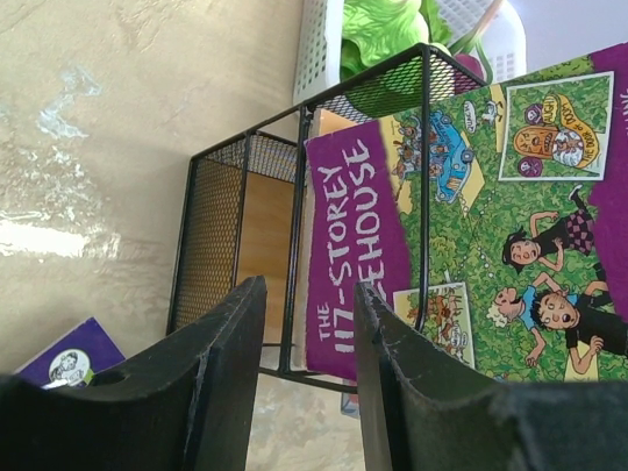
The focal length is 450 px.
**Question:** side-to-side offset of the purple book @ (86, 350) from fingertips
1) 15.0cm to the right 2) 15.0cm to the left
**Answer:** 2

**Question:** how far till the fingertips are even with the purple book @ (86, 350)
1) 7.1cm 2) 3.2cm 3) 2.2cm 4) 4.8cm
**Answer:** 4

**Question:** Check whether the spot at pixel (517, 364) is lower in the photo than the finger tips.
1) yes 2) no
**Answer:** 1

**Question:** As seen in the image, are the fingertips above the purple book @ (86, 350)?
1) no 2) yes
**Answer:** 2

